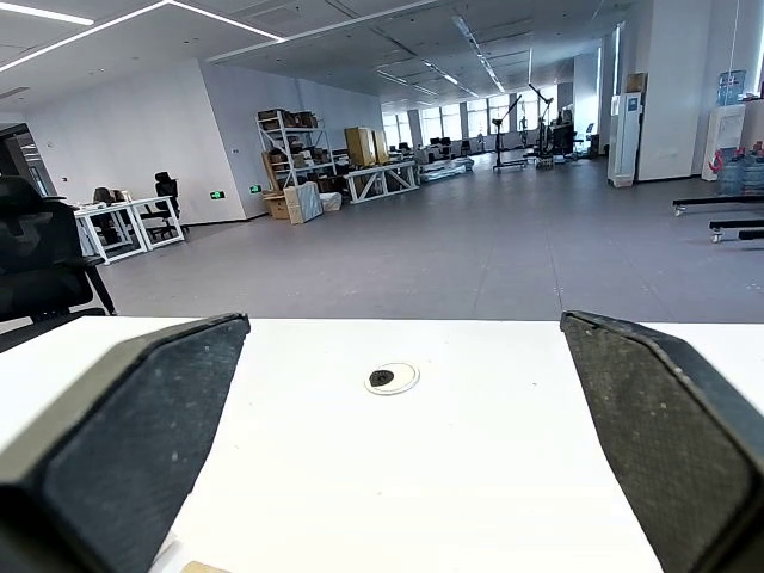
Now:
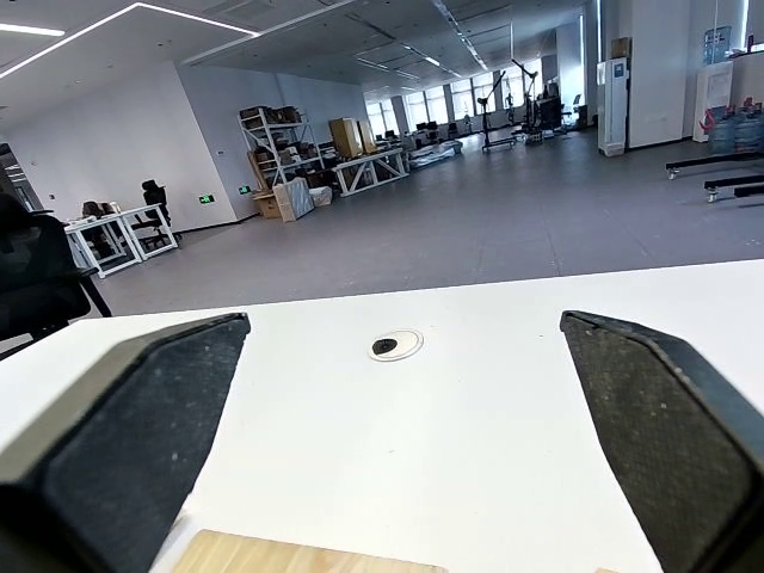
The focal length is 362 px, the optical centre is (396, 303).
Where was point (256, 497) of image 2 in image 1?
[244, 526]
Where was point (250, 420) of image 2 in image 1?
[244, 443]
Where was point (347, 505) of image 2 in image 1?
[333, 544]
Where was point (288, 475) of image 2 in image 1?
[277, 506]
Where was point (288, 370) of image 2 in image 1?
[285, 393]
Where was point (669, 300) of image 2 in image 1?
hidden
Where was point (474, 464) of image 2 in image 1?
[458, 514]
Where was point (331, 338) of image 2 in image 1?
[329, 363]
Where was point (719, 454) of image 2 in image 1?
on the gripper
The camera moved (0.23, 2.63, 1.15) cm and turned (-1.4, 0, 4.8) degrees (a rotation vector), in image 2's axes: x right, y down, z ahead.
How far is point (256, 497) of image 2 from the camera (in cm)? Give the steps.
Match in image 1: (244, 526)
Lens distortion: small
With the camera's turn undone = (244, 526) rotated by (1.4, 0, -4.8) degrees = (265, 526)
Parallax in y = 526 - 497 = 29 px
Pixels from centre = 526 - 303 = 223 px
Depth = (focal length × move down - pixels from centre × move ahead) / parallax = (362 × 2.63 - 223 × 1.15) / 29 = (952.06 - 256.45) / 29 = 695.61 / 29 = 24.0 cm
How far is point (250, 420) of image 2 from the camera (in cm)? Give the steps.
Match in image 1: (244, 443)
Lens distortion: small
With the camera's turn undone = (244, 443) rotated by (1.4, 0, -4.8) degrees = (257, 445)
Parallax in y = 445 - 420 = 25 px
Pixels from centre = 445 - 303 = 142 px
Depth = (focal length × move down - pixels from centre × move ahead) / parallax = (362 × 2.63 - 142 × 1.15) / 25 = (952.06 - 163.3) / 25 = 788.76 / 25 = 31.6 cm
